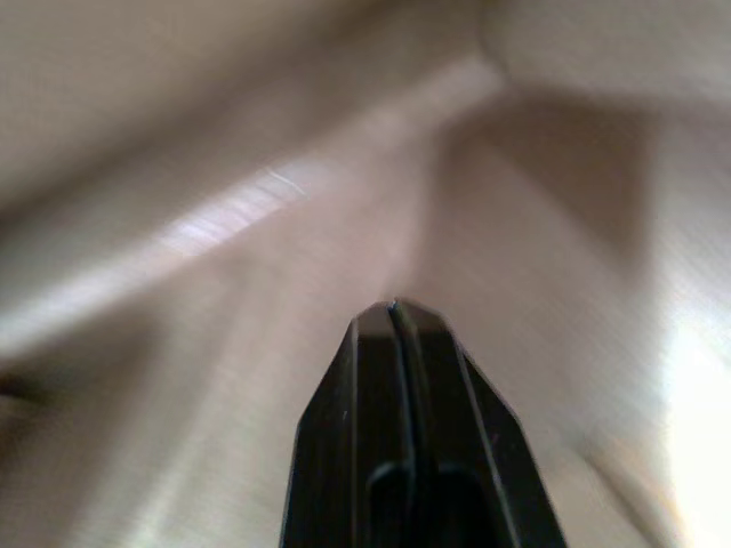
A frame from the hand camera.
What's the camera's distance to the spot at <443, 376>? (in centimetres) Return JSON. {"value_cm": 6.9}
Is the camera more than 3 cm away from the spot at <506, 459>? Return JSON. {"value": true}
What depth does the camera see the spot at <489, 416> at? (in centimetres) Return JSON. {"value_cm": 6.6}
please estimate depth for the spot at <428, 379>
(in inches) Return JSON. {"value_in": 2.6}
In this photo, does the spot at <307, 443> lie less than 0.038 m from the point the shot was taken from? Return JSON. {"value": false}
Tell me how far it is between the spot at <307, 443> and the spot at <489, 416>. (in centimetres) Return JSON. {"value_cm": 2.7}
